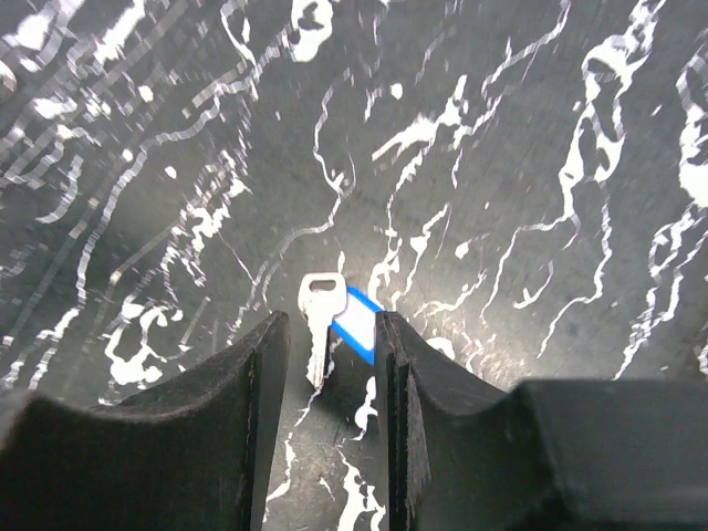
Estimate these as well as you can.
How far back from the lens is the spot at pixel (x=430, y=225)? Answer: Its depth is about 0.215 m.
what depth is the spot at pixel (x=332, y=94) at Answer: 0.228 m.
Does the spot at pixel (x=137, y=123) sit beyond the 0.6 m mark from the camera? Answer: No.
Give the depth of the spot at pixel (x=589, y=89) relative to the camera. Answer: About 0.221 m.
